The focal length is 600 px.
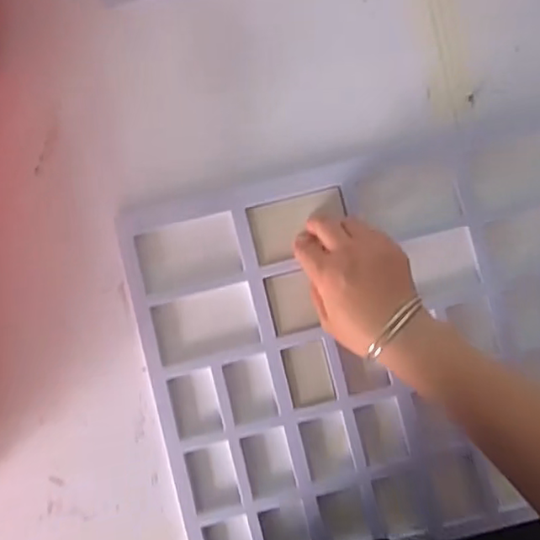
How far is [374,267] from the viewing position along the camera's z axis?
1.539 feet

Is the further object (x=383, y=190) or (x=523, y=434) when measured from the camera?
(x=383, y=190)

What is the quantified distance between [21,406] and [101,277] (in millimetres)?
135

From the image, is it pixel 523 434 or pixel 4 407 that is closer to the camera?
pixel 523 434

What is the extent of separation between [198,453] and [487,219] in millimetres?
338

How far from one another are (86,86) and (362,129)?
0.859ft

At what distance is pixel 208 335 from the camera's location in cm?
54.4

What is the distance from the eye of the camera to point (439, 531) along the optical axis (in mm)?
555

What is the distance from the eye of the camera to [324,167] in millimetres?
551

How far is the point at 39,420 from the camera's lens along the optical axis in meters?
0.554

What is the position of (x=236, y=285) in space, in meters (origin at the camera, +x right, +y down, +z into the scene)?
(-0.030, 0.012, 0.541)

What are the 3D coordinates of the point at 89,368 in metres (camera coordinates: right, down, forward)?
(-0.165, 0.088, 0.555)

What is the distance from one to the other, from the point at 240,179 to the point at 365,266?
15.1cm

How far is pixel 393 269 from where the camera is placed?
1.555 feet

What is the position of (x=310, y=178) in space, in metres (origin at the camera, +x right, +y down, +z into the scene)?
(0.038, -0.086, 0.550)

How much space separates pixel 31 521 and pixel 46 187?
0.297 metres

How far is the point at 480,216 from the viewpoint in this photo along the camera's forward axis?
54.3cm

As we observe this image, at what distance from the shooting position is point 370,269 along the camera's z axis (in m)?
0.468

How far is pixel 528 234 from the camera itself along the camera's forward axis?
0.545 metres

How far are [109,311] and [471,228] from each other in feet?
1.113
